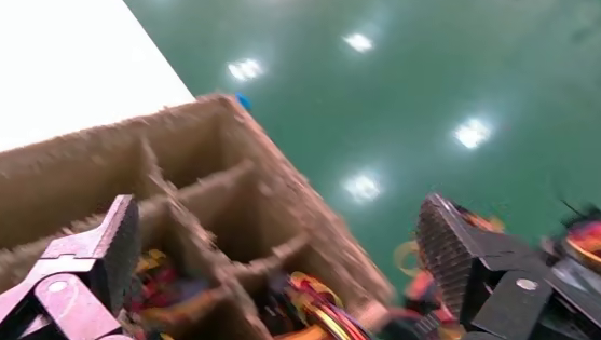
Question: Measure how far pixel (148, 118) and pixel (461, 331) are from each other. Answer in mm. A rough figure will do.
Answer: about 321mm

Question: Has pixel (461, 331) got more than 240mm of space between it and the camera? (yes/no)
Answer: yes

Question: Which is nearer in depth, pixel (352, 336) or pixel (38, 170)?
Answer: pixel (352, 336)

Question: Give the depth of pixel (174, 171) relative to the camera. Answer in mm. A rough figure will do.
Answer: about 494mm

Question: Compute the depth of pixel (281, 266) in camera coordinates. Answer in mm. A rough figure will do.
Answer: about 410mm

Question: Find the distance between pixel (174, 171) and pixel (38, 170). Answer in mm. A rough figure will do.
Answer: about 143mm

